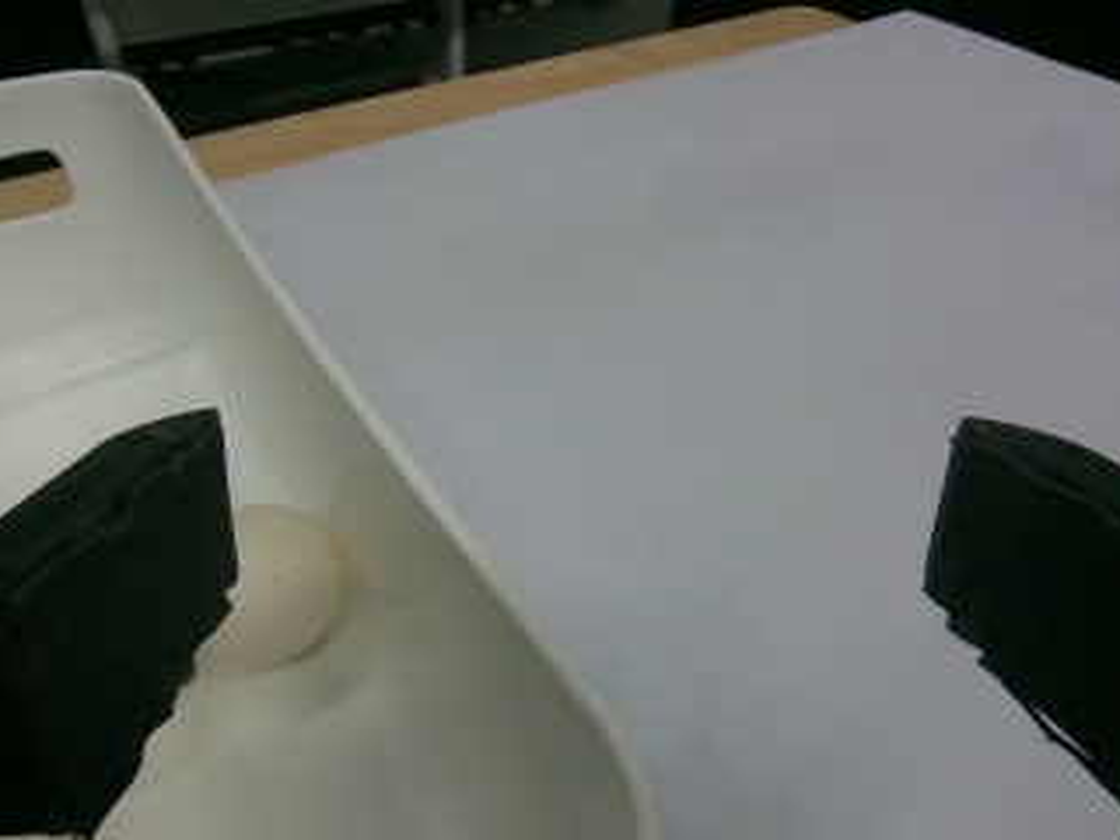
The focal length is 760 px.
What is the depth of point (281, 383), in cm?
18.8
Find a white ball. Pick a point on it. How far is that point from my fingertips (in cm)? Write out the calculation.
Where the fingertips would meet: at (575, 470), depth ≈ 11.4 cm
White ball: at (281, 582), depth ≈ 18.6 cm
Ahead = object depth - fingertip depth = 18.6 - 11.4 = 7.2 cm
Right of the fingertips ≈ -6.6 cm
Down from the fingertips ≈ 3.2 cm
Distance = sqrt(ahead^2 + right^2 + down^2) = sqrt(7.2^2 + (-6.6)^2 + 3.2^2) = 10.3 cm
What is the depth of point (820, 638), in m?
0.217
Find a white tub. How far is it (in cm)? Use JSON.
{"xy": [348, 456], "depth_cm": 15.7}
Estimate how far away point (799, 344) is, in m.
0.309
